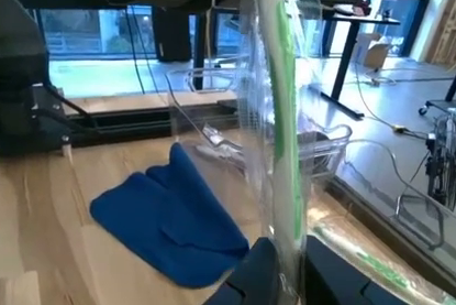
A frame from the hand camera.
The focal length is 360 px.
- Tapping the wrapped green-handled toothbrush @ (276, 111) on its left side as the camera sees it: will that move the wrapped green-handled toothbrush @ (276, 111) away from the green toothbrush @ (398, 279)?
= no
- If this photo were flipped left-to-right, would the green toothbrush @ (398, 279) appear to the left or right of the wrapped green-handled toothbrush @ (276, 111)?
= left
